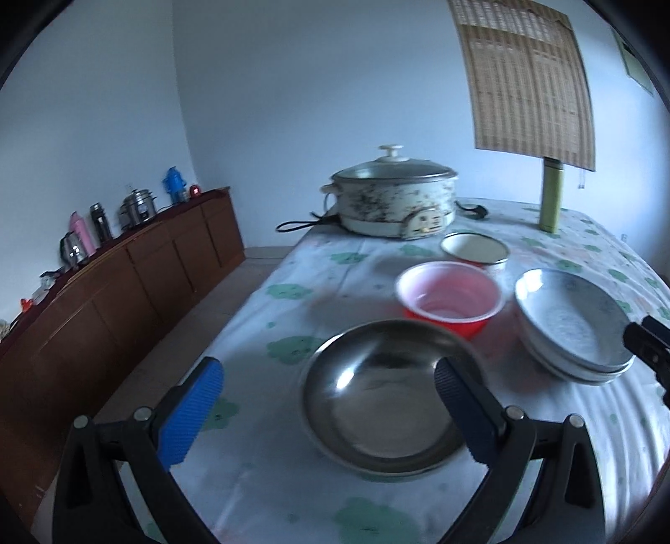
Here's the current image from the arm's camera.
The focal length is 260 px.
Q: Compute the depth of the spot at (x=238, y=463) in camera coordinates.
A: 16.2 centimeters
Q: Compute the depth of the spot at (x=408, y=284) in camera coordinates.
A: 27.1 centimeters
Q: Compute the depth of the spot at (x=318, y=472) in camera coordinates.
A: 15.4 centimeters
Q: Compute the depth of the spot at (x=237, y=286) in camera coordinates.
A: 213.1 centimeters
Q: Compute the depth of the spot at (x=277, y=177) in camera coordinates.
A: 204.5 centimeters
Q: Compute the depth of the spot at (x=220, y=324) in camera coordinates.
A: 169.5 centimeters
